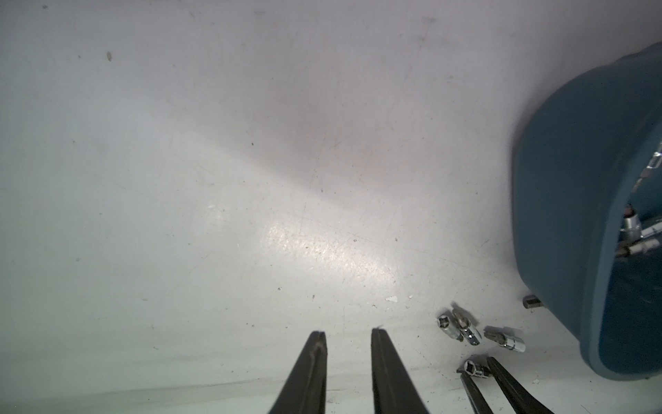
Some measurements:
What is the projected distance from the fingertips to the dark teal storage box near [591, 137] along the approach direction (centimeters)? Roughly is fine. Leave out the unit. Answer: 4
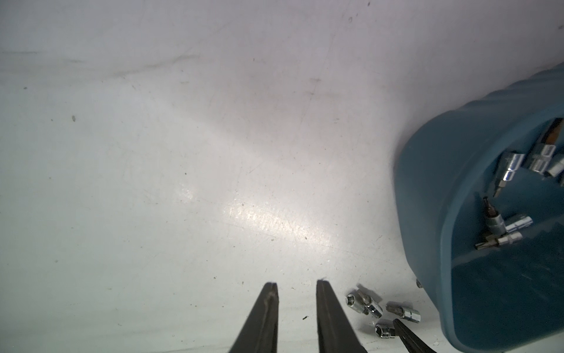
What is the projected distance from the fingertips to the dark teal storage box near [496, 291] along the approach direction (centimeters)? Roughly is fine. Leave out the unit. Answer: 4
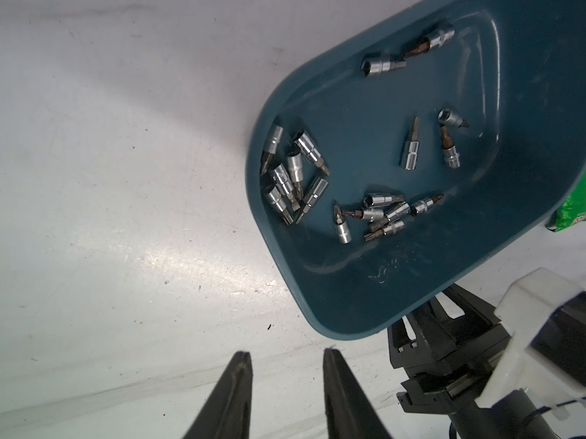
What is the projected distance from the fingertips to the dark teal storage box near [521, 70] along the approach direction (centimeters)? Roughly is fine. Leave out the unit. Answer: 16
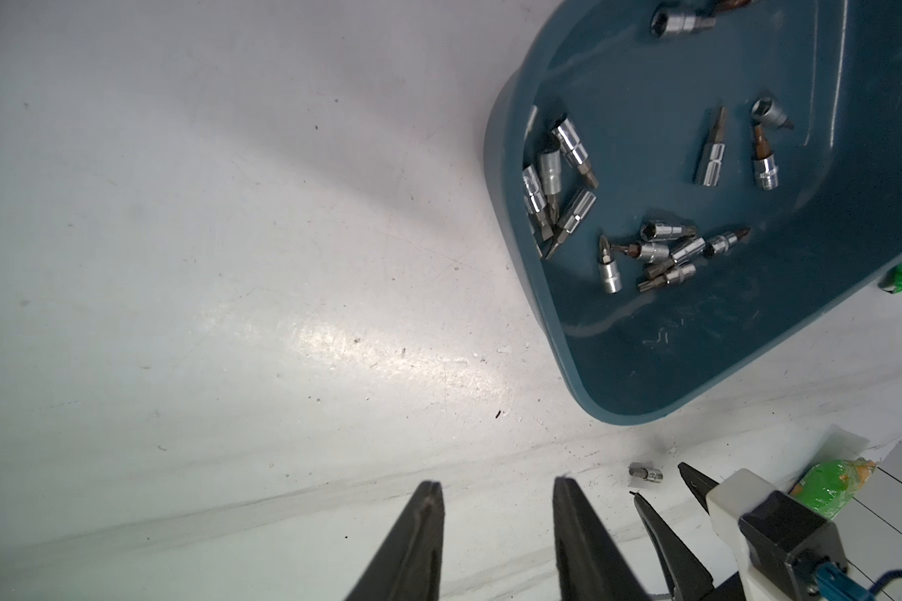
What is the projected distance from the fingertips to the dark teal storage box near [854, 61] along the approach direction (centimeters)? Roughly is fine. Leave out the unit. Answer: 17
